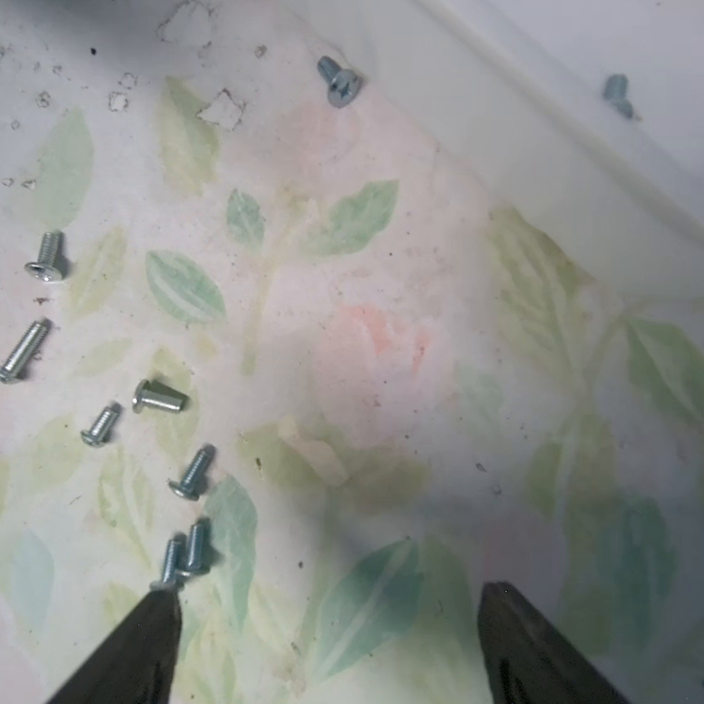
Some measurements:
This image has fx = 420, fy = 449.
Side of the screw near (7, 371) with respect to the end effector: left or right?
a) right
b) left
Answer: b
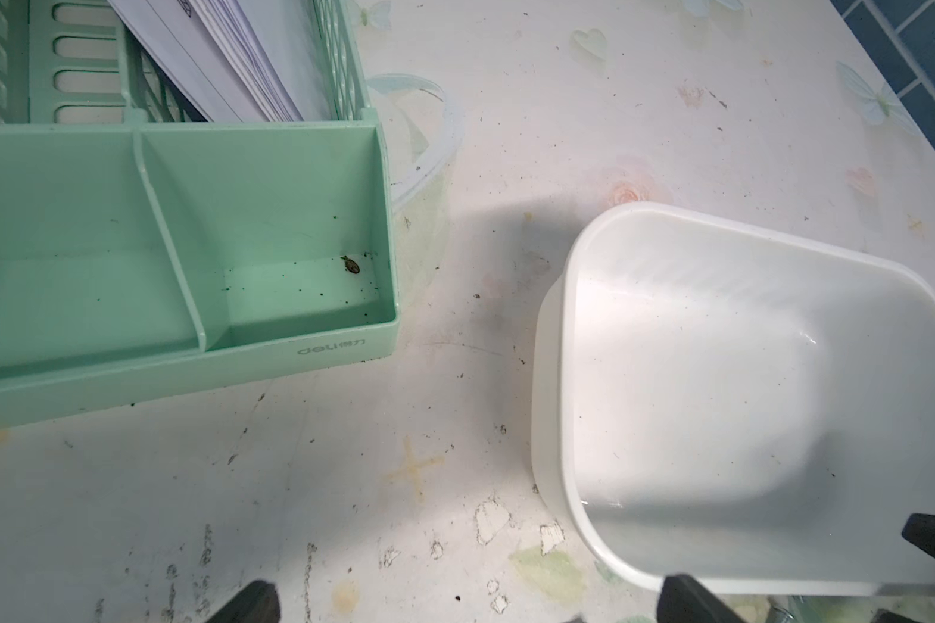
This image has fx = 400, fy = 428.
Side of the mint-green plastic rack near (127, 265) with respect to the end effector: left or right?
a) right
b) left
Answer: b
